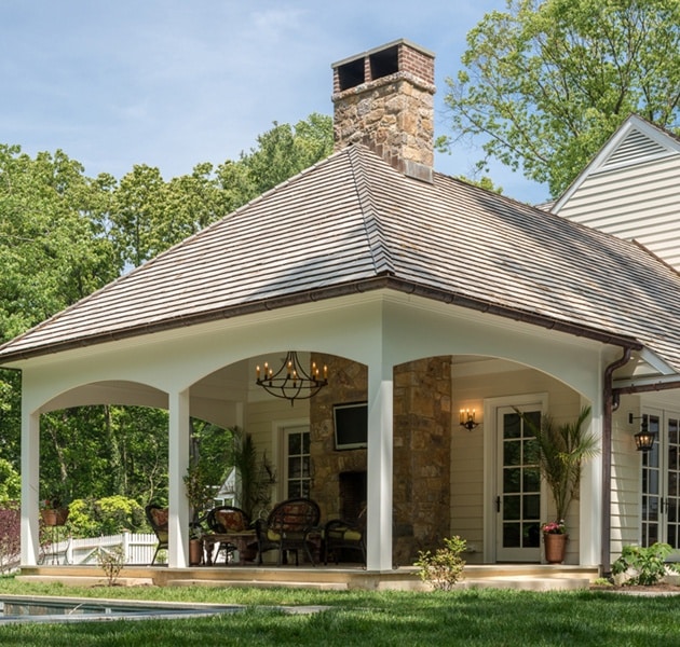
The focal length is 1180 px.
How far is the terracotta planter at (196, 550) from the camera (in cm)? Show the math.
Edge pixels: (195, 538), (195, 566)
True size: about 32.6 cm
Size in the image = 566 - 538 = 28 px
Depth = focal length * true size / size in the image = 1180 * 32.6 / 28 = 1373.9 cm
